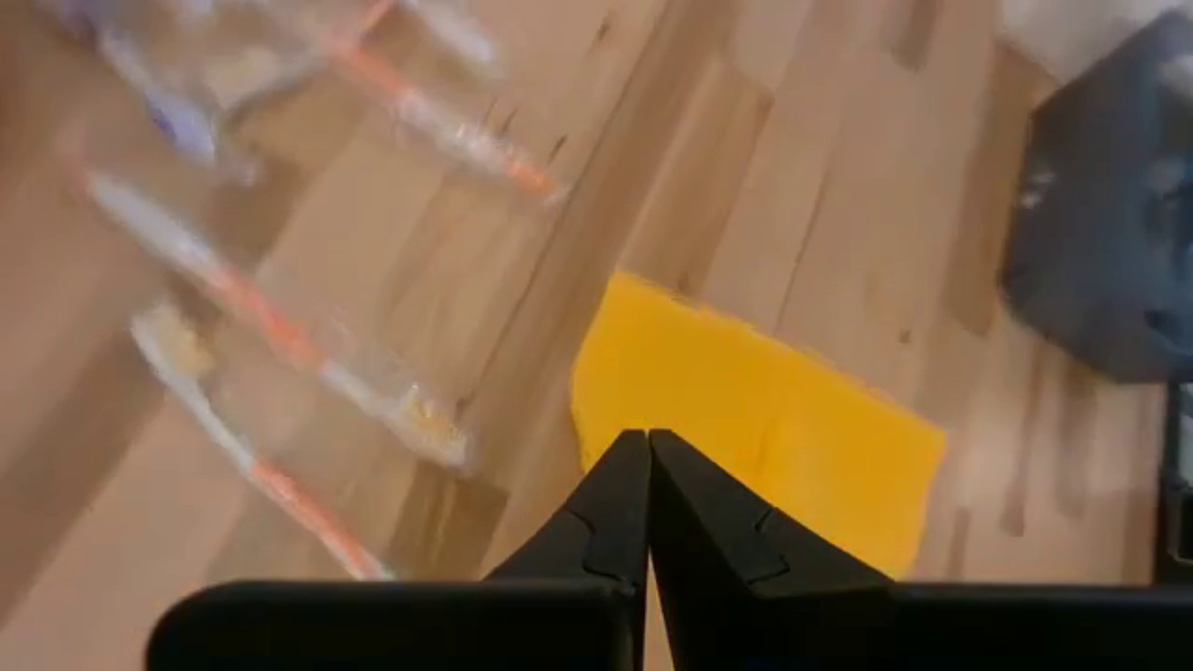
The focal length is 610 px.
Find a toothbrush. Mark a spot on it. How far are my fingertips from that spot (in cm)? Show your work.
Where the fingertips would meet: pixel (656, 447), depth ≈ 11.0 cm
Toothbrush: pixel (407, 412), depth ≈ 24.1 cm
Forward = object depth − fingertip depth = 24.1 − 11.0 = 13.1 cm
Right of the fingertips ≈ -8.7 cm
Down from the fingertips ≈ 0.9 cm
Total distance = √(forward² + right² + down²) = √(13.1² + (-8.7)² + 0.9²) = 15.8 cm
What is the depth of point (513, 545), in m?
0.243
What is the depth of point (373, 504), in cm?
23.0
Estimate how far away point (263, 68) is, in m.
0.248
